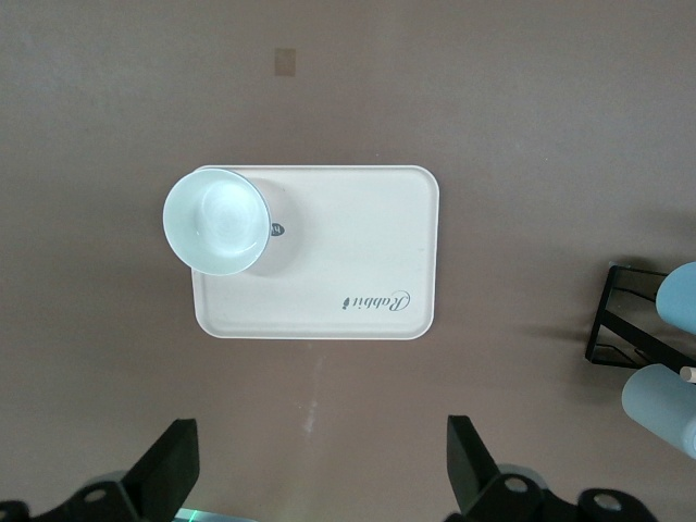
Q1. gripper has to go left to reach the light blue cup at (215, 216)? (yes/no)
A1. yes

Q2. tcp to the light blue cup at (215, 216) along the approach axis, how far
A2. 35cm

